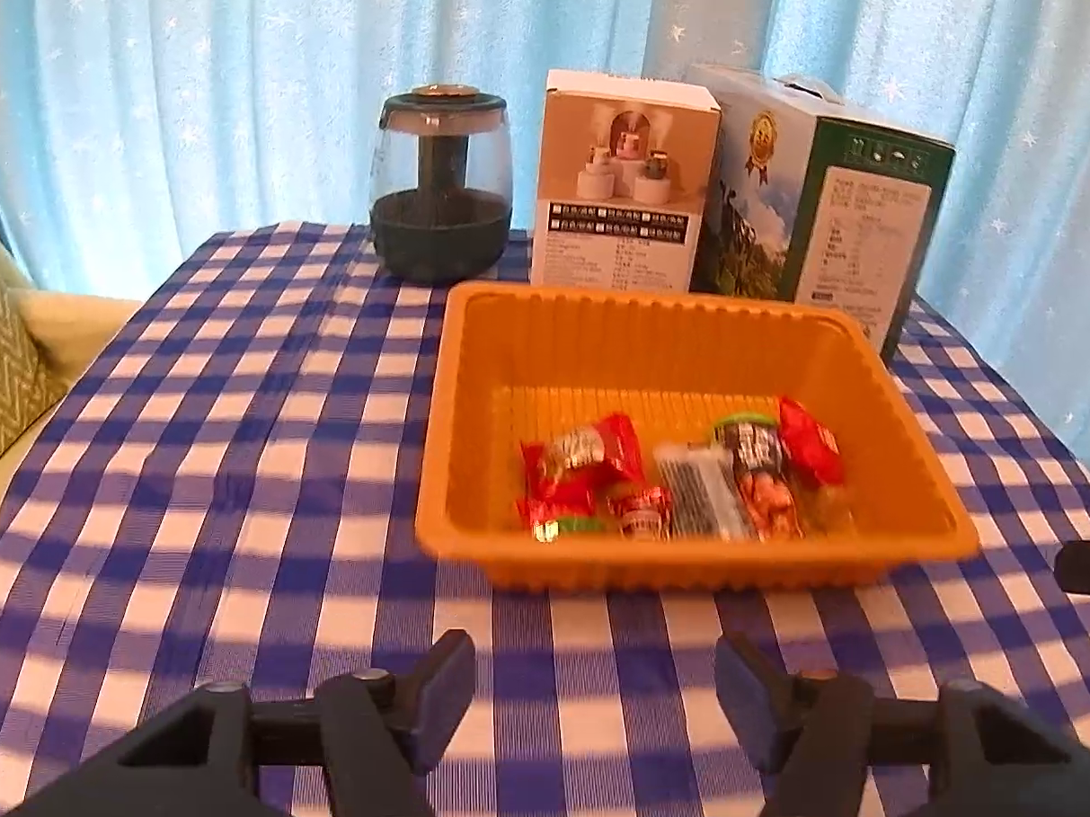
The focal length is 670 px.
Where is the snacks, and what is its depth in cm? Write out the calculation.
Position in the image: (688, 475)
Edges: (670, 501), (732, 486)
Apparent size = sqrt((732 - 670)^2 + (501 - 486)^2) = 64 px
Actual size ≈ 3.6 cm
Depth = focal length * actual size / apparent size = 670 * 3.6 / 64 = 37.7 cm
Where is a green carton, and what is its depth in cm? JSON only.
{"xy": [832, 209], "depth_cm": 42.7}
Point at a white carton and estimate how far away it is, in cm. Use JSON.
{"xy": [621, 182], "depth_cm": 48.3}
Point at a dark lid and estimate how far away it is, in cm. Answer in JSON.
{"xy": [445, 102], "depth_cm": 47.5}
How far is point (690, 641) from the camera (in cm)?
31.8
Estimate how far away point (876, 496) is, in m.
0.376
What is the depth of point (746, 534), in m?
0.340
